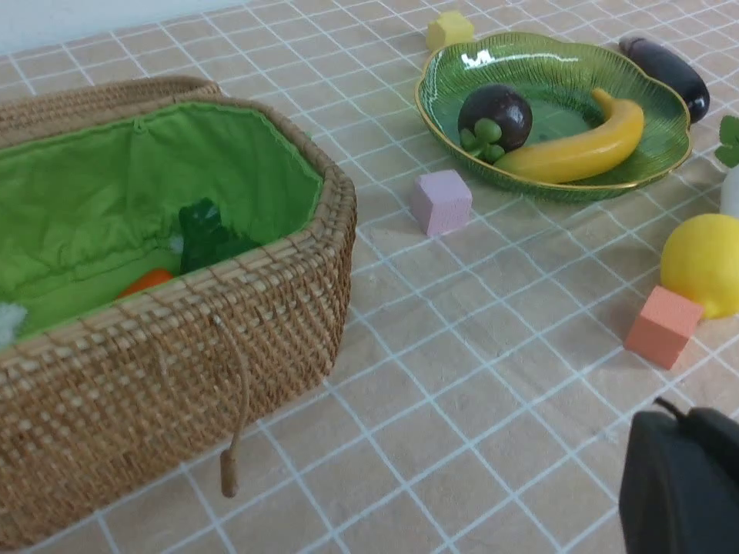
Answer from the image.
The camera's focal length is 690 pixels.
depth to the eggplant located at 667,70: 65.4 centimeters.
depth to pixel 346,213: 37.1 centimeters.
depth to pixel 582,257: 54.5 centimeters.
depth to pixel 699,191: 61.5 centimeters.
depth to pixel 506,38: 68.6 centimeters.
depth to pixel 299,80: 70.1 centimeters.
